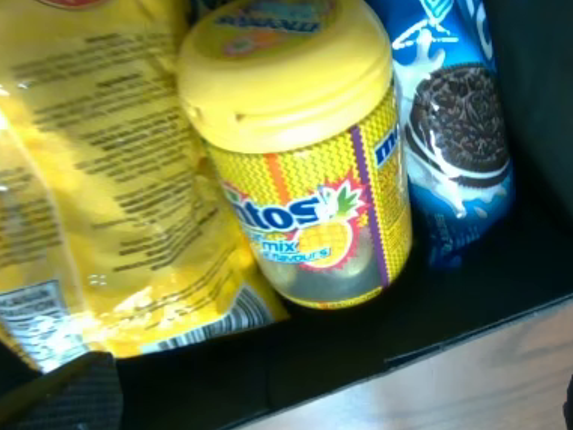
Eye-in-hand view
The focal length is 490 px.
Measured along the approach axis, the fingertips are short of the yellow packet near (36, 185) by 1.7 inches.
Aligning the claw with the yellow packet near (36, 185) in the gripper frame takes 3.0 inches left and 0.9 inches up.
